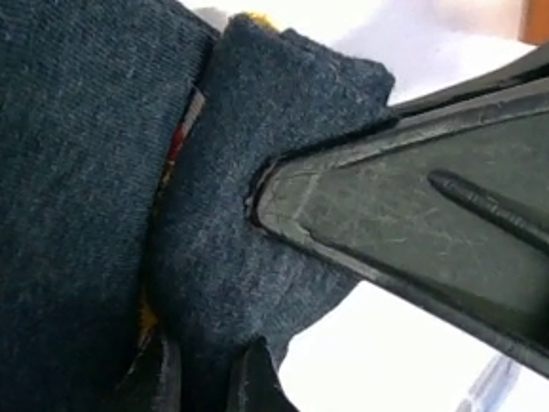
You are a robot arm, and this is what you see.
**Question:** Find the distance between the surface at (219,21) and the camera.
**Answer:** 15.3 centimeters

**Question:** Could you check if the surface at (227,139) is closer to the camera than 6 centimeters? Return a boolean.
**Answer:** false

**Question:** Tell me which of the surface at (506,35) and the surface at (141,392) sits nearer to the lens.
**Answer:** the surface at (141,392)

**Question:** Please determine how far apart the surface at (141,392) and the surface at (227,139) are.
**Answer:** 4.9 centimeters

